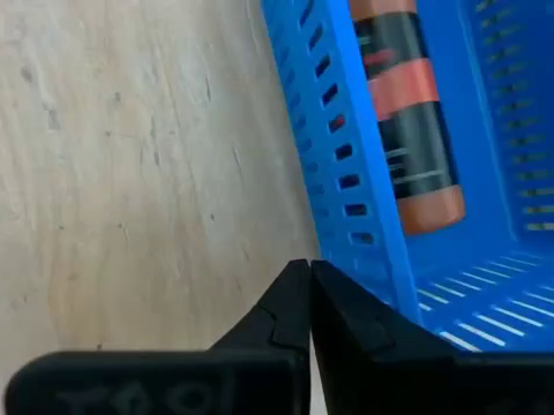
Prompt: What distance separates the spot at column 473, row 63 from the camera? Use m. Number only.
Response: 0.155

Prompt: Need depth of the spot at column 270, row 291 from the camera. Use m. Number only.
Response: 0.082

Prompt: Any idea how far the spot at column 39, row 43 is from the spot at column 195, row 166? Use m. Number only.
Response: 0.057

Prompt: Quick one: depth of the spot at column 195, row 166? Use m. Number only.
Response: 0.121

Prompt: What depth would a depth sensor at the camera report for the spot at column 547, row 134? Use m. Number only.
Response: 0.134

Prompt: Checking: how far is the spot at column 39, row 43 from my camera right now? Use m. Number only.
Response: 0.108

